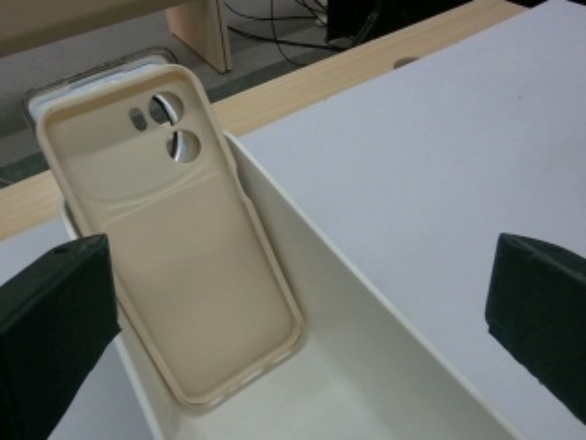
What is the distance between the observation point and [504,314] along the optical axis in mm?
91

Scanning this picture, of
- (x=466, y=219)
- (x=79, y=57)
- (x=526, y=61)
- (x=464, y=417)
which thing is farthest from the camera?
(x=79, y=57)

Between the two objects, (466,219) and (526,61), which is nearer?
(466,219)

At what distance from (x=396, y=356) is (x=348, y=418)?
0.071 meters

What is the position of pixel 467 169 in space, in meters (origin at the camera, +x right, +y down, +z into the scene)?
(0.147, -0.042, 0.344)

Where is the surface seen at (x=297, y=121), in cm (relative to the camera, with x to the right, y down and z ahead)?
(0.4, -9.7, 39.3)

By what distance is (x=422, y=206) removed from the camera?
31.7cm

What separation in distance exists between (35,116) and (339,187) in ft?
0.726

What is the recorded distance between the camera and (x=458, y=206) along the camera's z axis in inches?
12.46

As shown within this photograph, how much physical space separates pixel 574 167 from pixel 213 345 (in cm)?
32.6

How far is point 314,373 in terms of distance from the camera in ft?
0.752

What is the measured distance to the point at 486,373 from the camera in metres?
0.230

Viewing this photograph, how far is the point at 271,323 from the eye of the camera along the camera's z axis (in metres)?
0.232

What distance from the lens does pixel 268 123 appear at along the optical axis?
0.429 meters

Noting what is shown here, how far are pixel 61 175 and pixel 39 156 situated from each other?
5.092ft

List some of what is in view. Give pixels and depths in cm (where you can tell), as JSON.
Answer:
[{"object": "clear case", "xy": [92, 77]}, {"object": "beige phone case", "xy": [184, 248], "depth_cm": 20.9}]

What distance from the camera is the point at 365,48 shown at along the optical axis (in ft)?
1.751

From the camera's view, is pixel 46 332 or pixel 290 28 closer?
pixel 46 332
